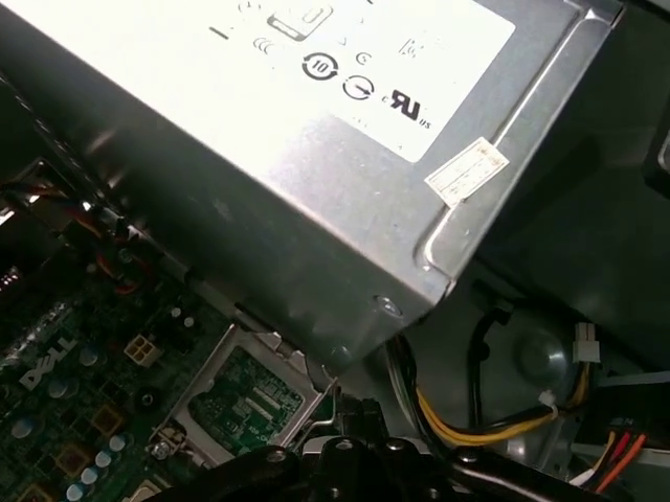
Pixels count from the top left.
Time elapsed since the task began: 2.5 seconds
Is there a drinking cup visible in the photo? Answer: No, there is no drinking cup visible in the photo.
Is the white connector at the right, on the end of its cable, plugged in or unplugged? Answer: Unplugged
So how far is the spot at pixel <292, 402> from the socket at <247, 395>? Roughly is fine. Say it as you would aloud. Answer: two centimetres
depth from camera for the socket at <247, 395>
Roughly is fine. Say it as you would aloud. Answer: nineteen centimetres
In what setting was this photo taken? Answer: The photo was taken inside an opened computer case.
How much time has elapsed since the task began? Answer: 2.5 seconds
